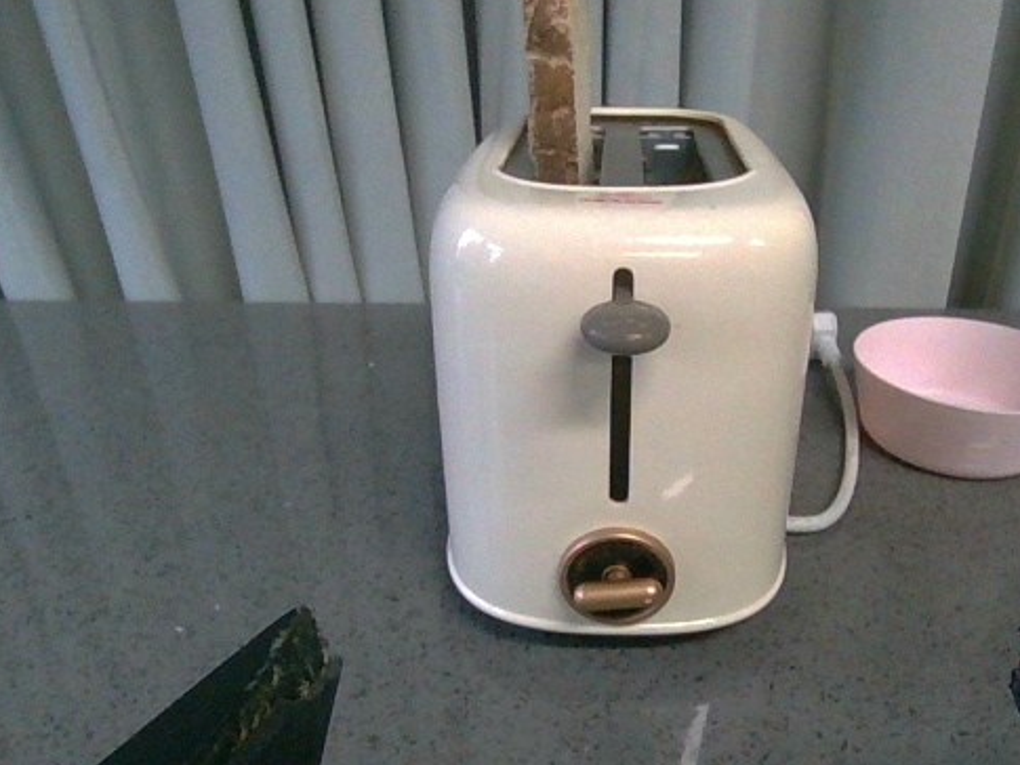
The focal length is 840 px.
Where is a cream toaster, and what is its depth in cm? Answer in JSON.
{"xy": [623, 320], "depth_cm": 22.5}
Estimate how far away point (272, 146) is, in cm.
60.1
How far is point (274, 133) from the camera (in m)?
0.597
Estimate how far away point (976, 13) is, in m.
0.523
